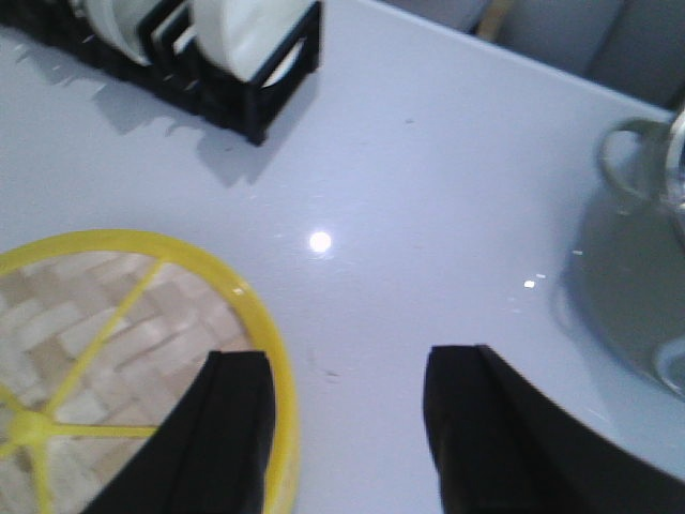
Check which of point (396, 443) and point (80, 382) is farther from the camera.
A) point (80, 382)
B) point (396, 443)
B)
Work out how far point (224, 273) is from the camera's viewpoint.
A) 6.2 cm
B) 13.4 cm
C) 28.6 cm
C)
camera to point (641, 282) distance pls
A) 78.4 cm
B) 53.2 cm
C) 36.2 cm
C)
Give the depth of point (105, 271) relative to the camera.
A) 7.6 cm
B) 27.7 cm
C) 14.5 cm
B)
